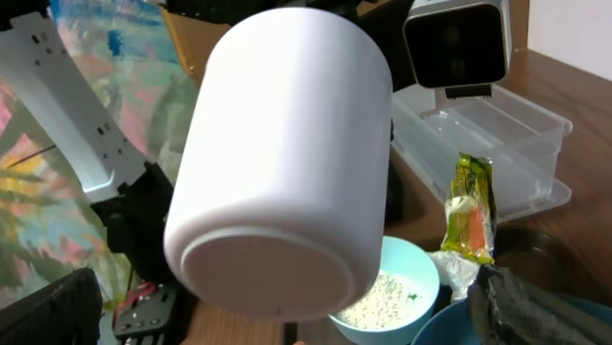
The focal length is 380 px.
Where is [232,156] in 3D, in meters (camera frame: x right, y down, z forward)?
(-0.018, -0.004, 0.093)

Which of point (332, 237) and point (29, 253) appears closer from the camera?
point (332, 237)

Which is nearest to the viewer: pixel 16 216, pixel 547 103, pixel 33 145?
pixel 547 103

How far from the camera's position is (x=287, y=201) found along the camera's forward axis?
3.28 inches

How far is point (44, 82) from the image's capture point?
1.118 ft

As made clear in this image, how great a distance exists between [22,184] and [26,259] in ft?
1.03

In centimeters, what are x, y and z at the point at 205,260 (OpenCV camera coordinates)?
(-2.5, 2.2, 9.2)

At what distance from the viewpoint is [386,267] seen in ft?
1.40

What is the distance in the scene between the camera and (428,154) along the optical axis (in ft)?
2.02

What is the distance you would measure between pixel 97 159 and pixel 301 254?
0.37 m

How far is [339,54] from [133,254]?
1.361ft

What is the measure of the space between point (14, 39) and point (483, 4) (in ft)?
1.24

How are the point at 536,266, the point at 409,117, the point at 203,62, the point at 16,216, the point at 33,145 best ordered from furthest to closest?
1. the point at 16,216
2. the point at 33,145
3. the point at 203,62
4. the point at 409,117
5. the point at 536,266

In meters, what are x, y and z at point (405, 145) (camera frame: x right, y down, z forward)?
(0.167, -0.047, 0.654)

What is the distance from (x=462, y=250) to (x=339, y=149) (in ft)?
1.25

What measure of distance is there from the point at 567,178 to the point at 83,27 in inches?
40.04

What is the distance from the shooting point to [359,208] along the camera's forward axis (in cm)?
9.3

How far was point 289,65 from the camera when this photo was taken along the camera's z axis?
11.0 cm

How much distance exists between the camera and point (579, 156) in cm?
54.5

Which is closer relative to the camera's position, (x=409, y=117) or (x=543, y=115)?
(x=543, y=115)

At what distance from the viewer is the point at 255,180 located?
0.09m

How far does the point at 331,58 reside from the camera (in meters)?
0.12
